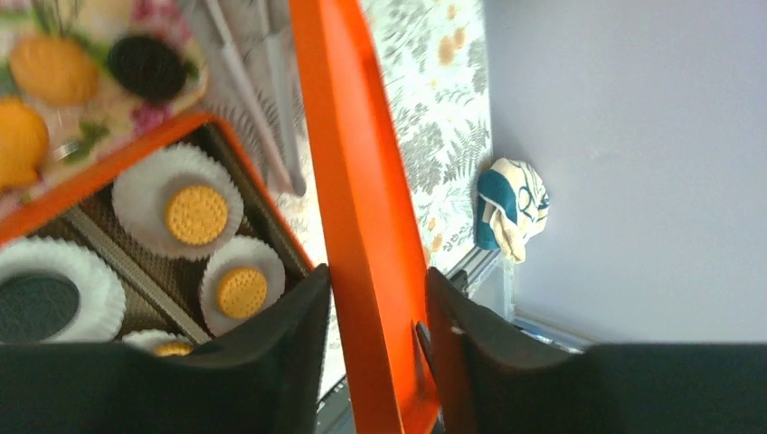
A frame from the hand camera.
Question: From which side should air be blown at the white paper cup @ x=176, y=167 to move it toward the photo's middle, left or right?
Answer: left

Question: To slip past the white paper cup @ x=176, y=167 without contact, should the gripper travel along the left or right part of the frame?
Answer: right

